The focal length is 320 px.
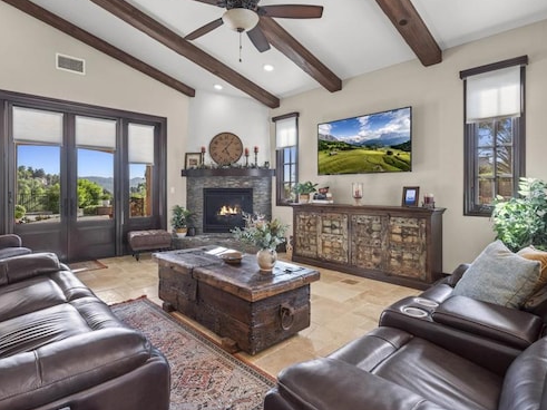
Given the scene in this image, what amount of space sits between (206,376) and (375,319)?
1.72 meters

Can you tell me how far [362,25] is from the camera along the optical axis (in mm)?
3970

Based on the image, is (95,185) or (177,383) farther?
(95,185)

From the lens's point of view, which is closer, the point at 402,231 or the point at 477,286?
the point at 477,286

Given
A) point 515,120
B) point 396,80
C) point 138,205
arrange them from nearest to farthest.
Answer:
point 515,120 → point 396,80 → point 138,205

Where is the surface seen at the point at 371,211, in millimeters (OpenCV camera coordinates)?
(1291, 76, 4399)

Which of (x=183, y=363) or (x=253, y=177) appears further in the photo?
(x=253, y=177)

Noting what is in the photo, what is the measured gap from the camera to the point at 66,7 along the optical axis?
13.5ft

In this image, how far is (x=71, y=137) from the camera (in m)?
4.71

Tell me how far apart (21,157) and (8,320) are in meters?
3.55

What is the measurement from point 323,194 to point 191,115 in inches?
116

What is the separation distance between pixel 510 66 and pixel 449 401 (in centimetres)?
396

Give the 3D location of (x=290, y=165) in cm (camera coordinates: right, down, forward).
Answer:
(30, -77, 616)

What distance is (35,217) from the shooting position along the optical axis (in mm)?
4490

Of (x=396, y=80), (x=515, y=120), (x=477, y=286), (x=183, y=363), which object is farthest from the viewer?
(x=396, y=80)

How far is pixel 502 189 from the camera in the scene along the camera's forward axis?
4.01 m

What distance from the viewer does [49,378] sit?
98 cm

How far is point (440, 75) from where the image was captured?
429 centimetres

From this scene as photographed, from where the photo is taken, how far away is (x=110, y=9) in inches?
152

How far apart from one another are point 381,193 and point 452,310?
11.1ft

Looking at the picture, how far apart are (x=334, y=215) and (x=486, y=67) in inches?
99.9

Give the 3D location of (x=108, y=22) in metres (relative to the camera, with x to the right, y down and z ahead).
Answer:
(-2.38, -2.62, 4.32)

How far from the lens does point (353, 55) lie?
4604mm
